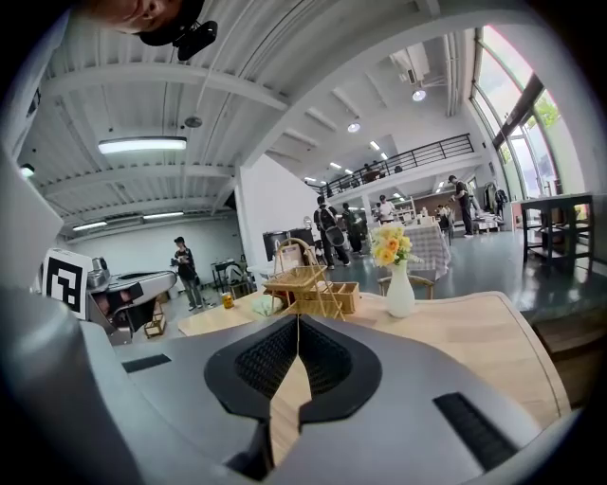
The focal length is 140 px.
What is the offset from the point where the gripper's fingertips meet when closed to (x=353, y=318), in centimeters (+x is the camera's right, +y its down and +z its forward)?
(20.7, 23.0, 38.9)

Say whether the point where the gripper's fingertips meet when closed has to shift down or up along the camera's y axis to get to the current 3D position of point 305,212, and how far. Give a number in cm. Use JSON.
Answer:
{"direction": "up", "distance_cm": 102.8}

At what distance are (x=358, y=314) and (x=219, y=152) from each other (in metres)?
2.944

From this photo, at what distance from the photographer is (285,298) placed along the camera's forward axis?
2.245 ft

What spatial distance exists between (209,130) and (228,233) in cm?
387.8

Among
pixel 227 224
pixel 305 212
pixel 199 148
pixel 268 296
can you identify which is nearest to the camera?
pixel 268 296

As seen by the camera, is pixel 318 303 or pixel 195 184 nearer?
pixel 318 303

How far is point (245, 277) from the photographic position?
9.792ft

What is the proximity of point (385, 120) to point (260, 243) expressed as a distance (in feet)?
20.058

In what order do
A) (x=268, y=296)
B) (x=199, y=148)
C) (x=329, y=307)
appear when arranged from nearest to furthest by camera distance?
(x=329, y=307) → (x=268, y=296) → (x=199, y=148)

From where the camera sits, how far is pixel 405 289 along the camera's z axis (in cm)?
41.0

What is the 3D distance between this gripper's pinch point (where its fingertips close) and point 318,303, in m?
0.536

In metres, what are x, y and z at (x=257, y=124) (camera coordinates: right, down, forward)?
(-0.635, -1.768, 1.709)

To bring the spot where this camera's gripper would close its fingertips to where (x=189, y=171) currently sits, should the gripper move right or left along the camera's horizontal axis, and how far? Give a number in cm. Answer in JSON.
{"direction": "left", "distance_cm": 203.3}

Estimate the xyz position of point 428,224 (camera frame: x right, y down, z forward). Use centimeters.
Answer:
(151.2, -23.2, 137.4)

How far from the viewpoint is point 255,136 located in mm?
1870

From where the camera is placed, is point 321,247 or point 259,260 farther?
point 321,247

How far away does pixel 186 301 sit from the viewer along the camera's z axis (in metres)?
3.201

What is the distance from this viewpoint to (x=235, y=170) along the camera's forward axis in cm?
247.1

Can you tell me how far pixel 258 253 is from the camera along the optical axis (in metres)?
2.484

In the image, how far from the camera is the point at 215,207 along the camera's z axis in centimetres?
407.1

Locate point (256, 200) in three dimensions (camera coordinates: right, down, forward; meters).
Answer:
(-0.849, -0.850, 2.639)

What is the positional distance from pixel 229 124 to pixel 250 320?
2375mm

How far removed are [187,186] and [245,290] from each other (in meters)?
2.868

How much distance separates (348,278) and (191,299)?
331.8cm

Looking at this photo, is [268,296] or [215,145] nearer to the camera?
[268,296]

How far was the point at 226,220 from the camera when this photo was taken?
4.944 metres
